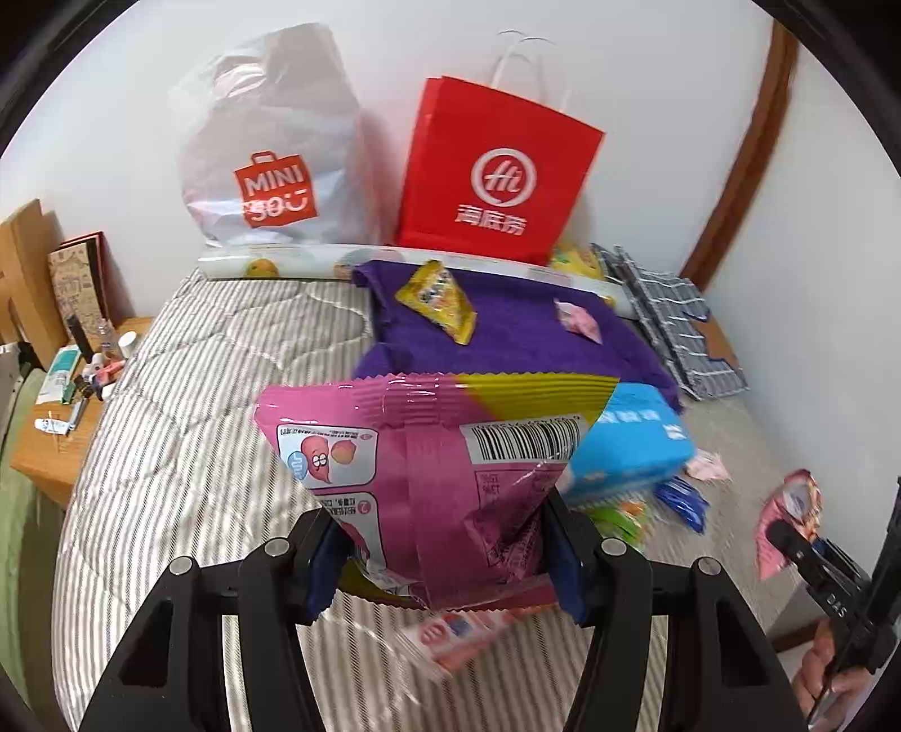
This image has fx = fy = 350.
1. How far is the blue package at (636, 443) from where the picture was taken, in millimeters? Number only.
226
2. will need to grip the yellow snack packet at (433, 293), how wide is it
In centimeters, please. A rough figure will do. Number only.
5
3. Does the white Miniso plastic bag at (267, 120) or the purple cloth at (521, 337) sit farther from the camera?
purple cloth
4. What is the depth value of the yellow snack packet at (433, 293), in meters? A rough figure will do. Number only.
0.34
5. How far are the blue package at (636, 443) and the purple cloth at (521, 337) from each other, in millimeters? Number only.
199
